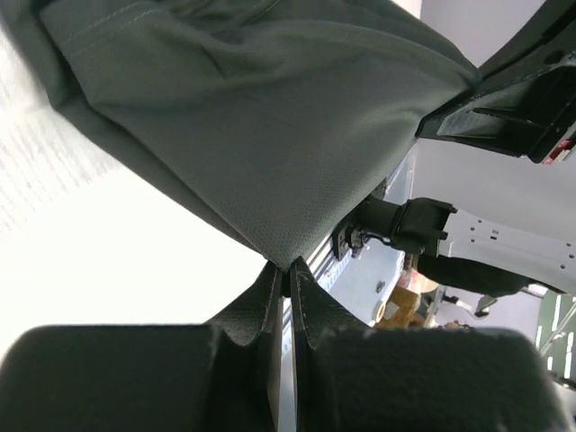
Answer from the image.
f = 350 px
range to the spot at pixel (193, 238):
29.6 centimetres.
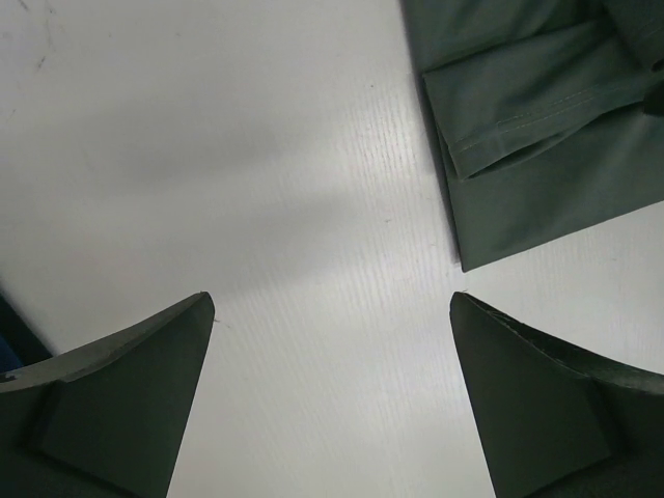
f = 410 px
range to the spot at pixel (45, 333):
26.2 centimetres.
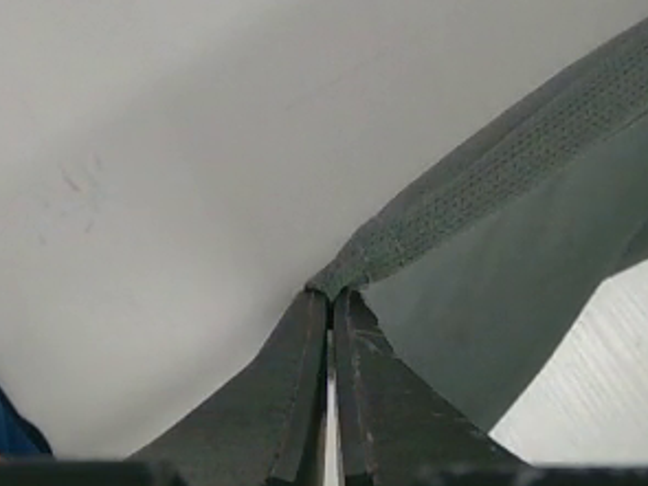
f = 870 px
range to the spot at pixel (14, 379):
51.4 centimetres.
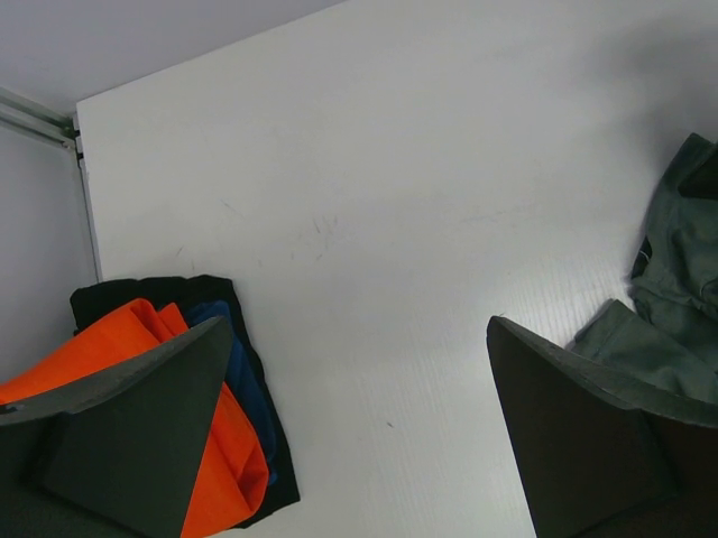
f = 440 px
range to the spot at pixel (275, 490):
42.4 centimetres.
